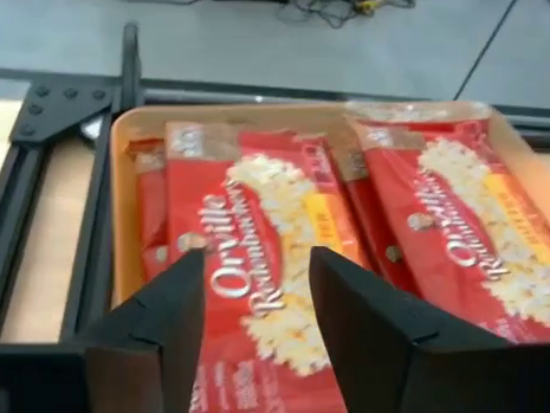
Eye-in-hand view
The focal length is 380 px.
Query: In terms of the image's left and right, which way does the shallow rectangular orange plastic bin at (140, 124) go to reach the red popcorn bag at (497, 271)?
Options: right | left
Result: right
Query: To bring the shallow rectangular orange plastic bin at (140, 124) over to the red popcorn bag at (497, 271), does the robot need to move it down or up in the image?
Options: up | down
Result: down
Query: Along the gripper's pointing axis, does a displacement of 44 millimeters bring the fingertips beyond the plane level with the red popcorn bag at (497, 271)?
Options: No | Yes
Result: No
